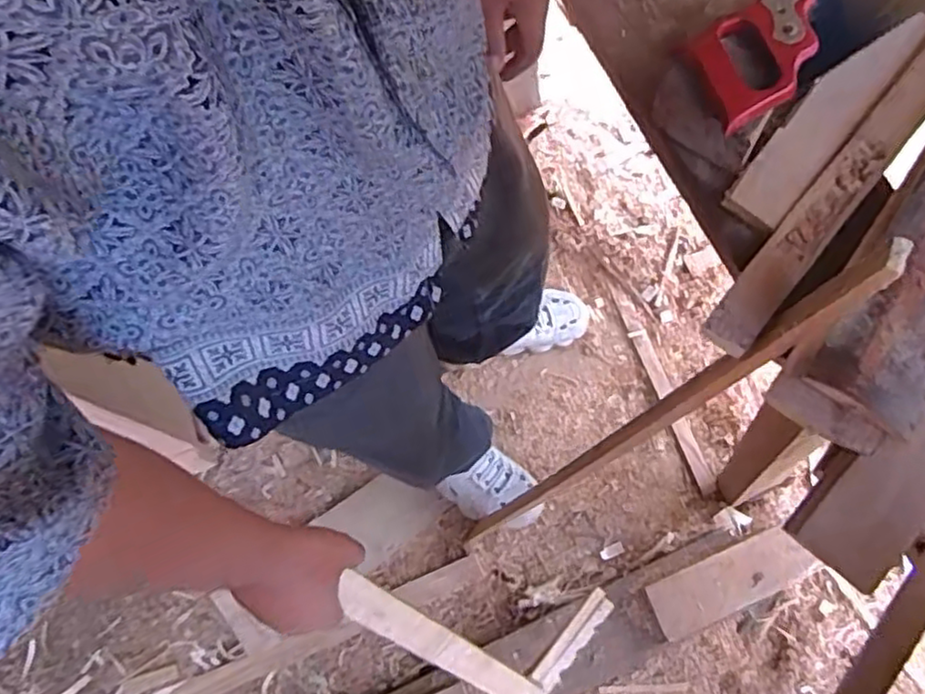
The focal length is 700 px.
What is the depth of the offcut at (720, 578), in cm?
106.5
